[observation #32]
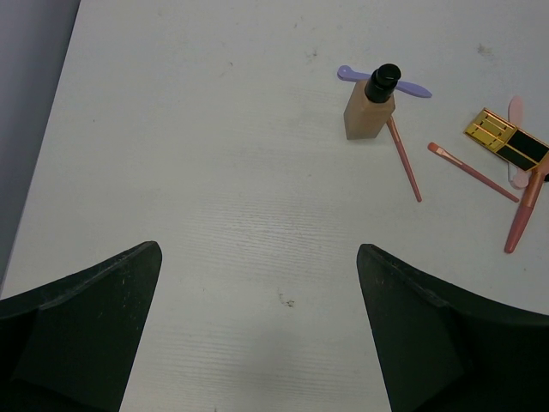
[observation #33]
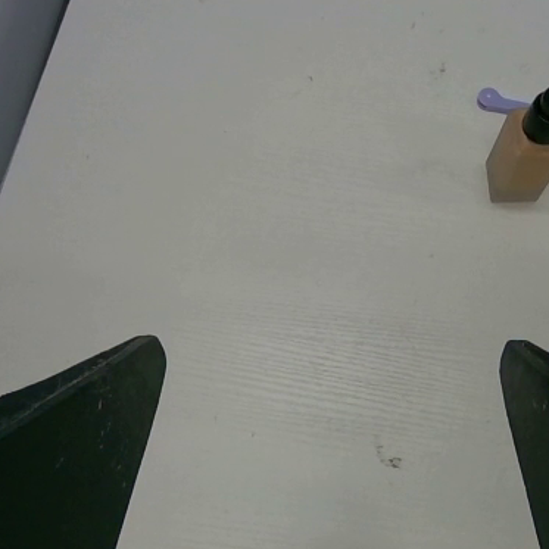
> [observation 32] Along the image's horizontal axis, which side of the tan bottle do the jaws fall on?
Left.
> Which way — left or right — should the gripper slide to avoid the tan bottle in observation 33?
Left.
